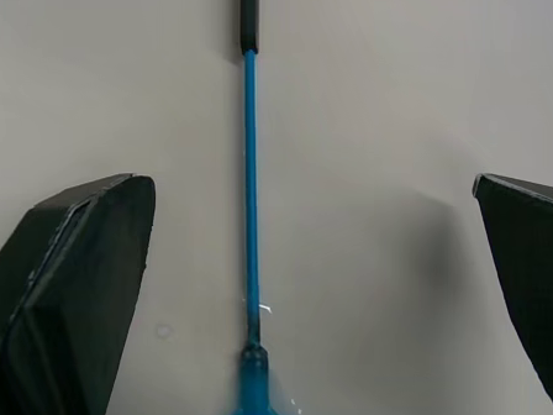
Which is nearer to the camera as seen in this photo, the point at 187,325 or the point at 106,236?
the point at 106,236

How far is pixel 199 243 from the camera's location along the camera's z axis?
10.1 centimetres

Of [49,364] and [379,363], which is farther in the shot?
[379,363]

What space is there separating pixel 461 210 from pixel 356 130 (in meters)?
0.030

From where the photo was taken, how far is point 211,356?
95 mm

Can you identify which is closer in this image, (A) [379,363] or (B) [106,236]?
(B) [106,236]

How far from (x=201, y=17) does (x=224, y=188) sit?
0.137ft

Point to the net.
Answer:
[248, 200]

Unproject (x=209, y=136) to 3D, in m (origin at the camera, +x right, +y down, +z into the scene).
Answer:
(-0.015, -0.016, 0.106)

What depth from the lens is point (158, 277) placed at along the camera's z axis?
0.323 feet

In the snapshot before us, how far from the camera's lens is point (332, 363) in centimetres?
9.7

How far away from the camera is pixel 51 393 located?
0.063m

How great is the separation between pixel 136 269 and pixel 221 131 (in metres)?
0.037

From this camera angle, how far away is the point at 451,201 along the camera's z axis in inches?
4.27

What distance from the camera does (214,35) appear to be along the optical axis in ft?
0.365

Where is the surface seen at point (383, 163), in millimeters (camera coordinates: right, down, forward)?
(24, -10, 109)

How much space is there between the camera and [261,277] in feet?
0.329
